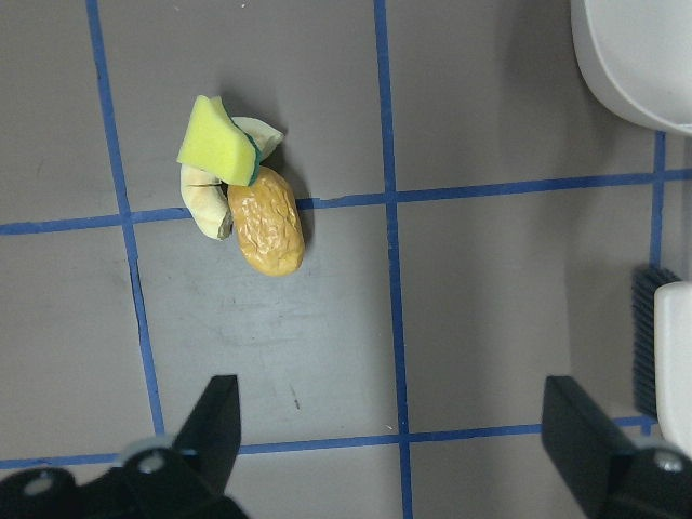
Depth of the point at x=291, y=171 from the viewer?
about 44.2 centimeters

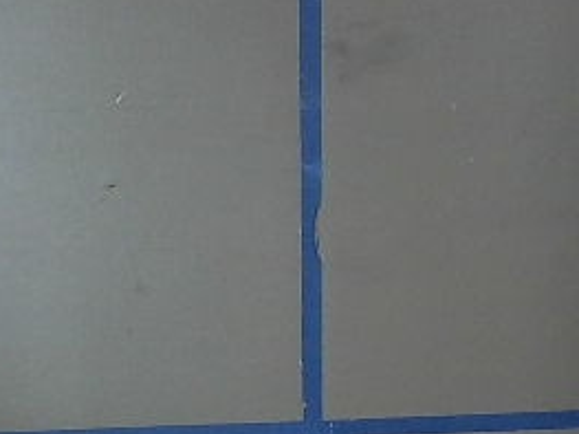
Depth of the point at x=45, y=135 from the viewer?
about 46.4 centimeters

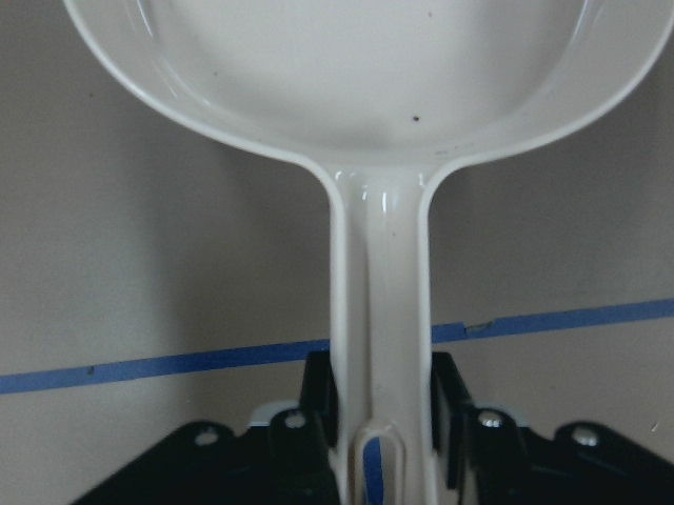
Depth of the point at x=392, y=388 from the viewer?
about 14.6 centimeters

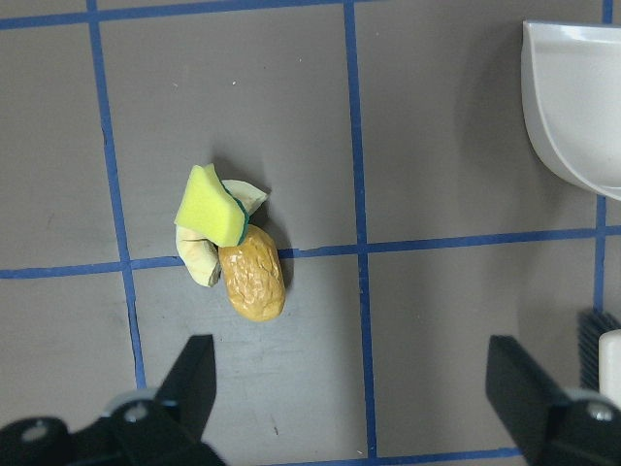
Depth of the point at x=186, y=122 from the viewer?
about 43.6 centimeters

